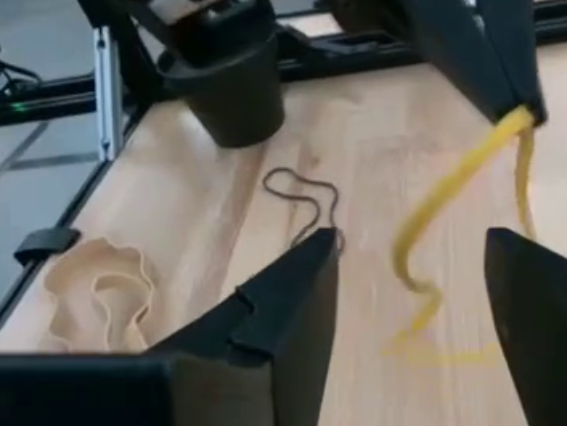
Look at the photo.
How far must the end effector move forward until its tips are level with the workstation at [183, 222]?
0.320 metres
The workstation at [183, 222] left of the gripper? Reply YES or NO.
YES
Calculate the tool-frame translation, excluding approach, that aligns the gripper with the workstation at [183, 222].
0.168 metres left, then 0.161 metres down
